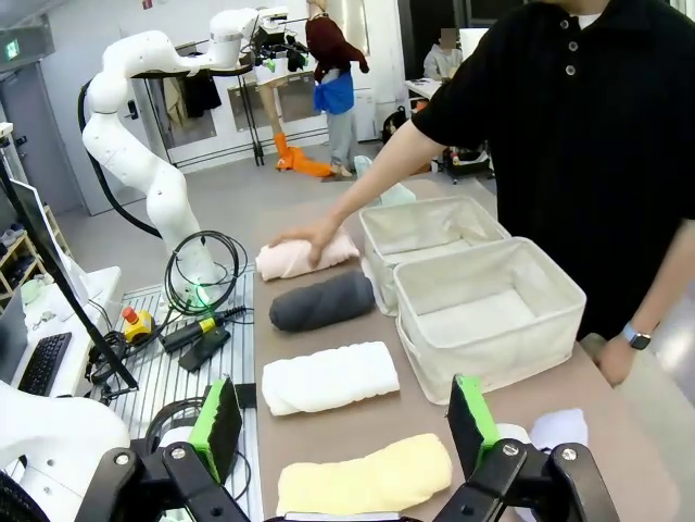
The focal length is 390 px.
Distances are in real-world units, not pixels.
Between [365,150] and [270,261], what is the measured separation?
3.502 m

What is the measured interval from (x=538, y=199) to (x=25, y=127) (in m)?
5.019

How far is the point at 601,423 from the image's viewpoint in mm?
509

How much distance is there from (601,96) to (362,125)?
163.60 inches

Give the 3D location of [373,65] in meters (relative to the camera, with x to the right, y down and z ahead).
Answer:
(0.277, -2.289, 4.016)

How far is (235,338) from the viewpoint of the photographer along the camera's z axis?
3.310 ft

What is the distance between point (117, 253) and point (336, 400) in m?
3.170

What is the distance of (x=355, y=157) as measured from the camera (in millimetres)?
3830

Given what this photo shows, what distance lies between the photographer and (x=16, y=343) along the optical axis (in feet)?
2.933

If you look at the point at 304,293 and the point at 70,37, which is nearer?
the point at 304,293

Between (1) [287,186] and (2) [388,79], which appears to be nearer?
(1) [287,186]

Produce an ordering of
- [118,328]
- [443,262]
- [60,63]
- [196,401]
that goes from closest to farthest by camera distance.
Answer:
[443,262], [196,401], [118,328], [60,63]

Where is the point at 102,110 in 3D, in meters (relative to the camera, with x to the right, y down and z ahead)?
(-0.624, -0.405, 0.807)

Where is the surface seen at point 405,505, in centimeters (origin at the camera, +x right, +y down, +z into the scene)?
(7.4, 30.2, 44.2)

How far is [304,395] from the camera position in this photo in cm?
59.3

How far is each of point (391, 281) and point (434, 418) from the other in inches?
10.60

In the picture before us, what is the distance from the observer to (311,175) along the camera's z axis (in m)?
3.744

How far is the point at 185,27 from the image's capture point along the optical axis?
3277mm

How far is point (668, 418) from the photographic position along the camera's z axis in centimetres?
124.4

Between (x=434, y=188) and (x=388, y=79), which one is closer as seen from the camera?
(x=434, y=188)

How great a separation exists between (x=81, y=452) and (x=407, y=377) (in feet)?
1.690

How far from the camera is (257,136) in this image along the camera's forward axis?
4208 mm

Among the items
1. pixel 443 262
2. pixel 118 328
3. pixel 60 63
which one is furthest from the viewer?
pixel 60 63
